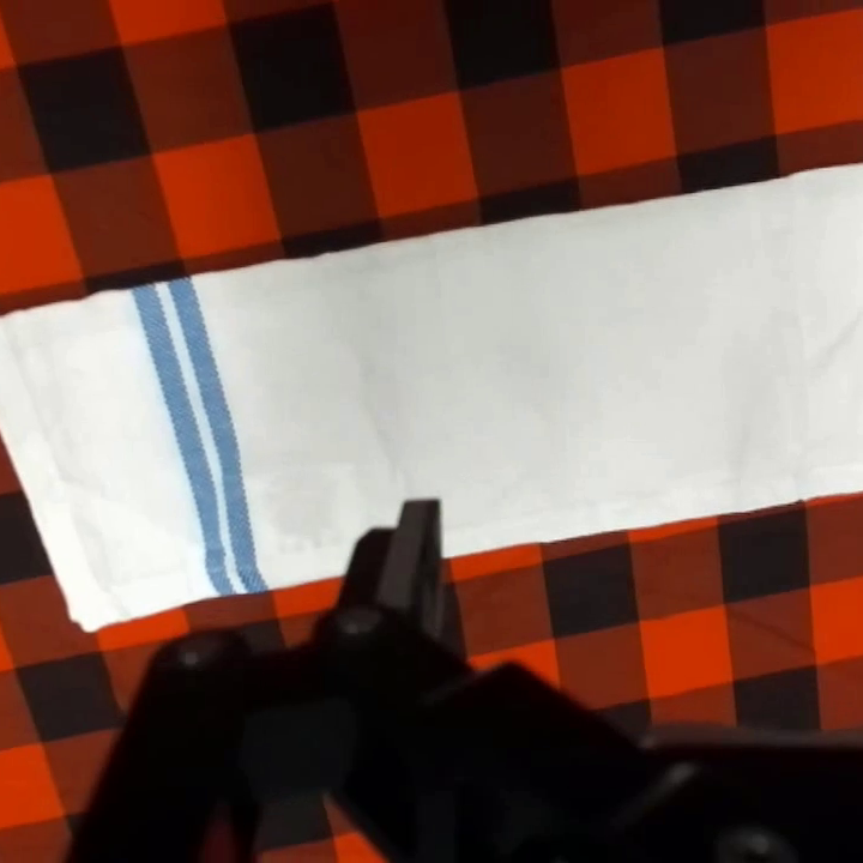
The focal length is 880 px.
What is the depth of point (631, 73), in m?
0.340
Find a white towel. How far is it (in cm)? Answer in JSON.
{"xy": [855, 327], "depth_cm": 36.9}
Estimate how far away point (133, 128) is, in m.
0.336
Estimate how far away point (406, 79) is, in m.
0.336
